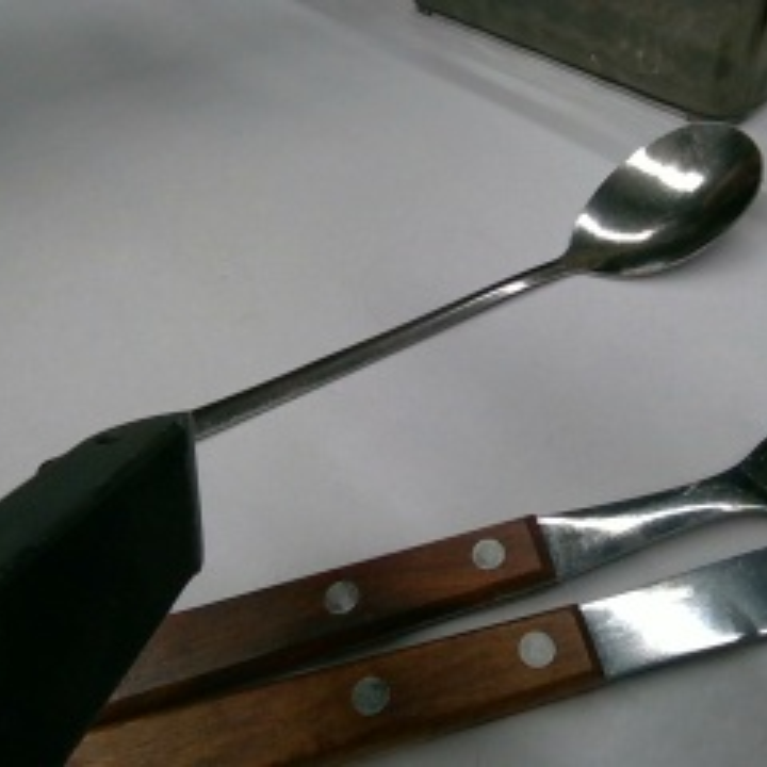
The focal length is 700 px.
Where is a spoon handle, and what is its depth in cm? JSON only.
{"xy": [273, 391], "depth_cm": 16.1}
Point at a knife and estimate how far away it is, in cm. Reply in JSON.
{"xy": [349, 711], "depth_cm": 10.8}
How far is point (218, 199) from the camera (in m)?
0.213
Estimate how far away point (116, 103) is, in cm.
26.0
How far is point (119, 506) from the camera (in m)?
0.068
